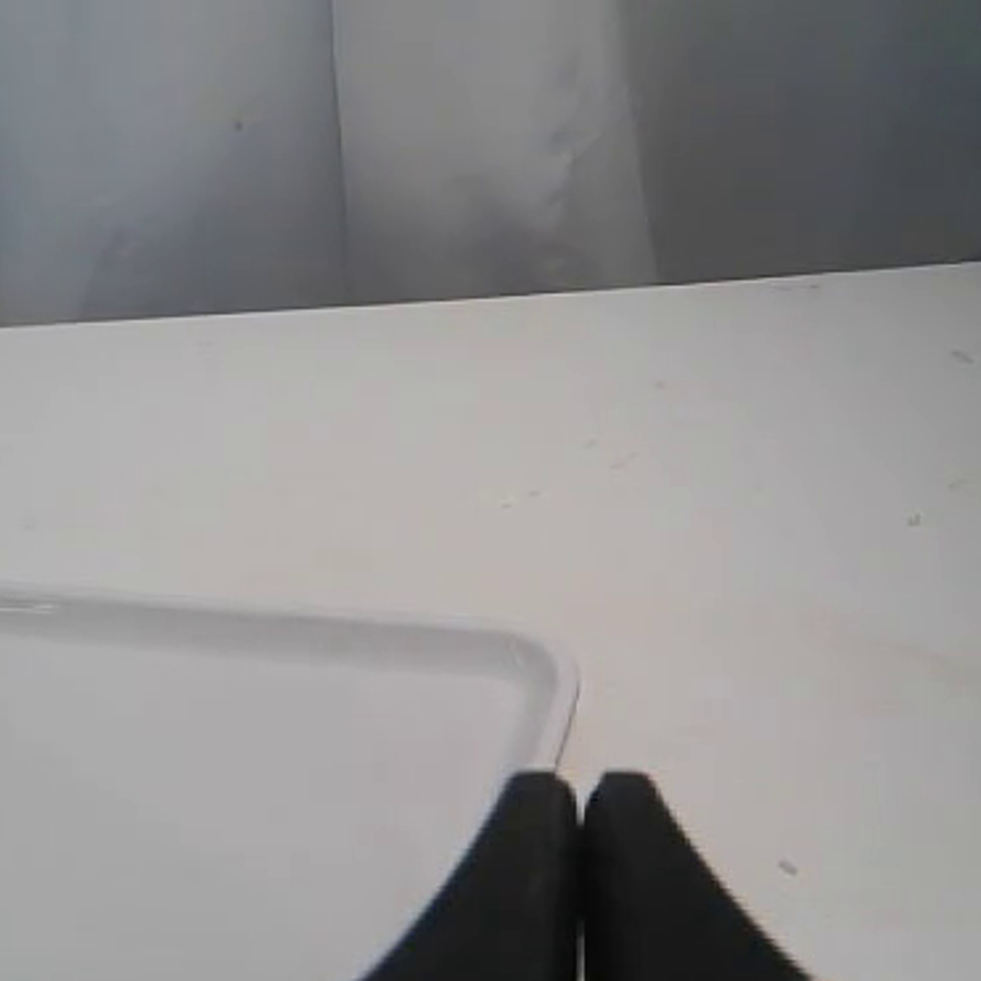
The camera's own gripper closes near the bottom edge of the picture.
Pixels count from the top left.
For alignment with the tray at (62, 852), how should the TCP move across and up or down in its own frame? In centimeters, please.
left 14 centimetres and down 13 centimetres
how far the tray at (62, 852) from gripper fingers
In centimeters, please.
29 centimetres
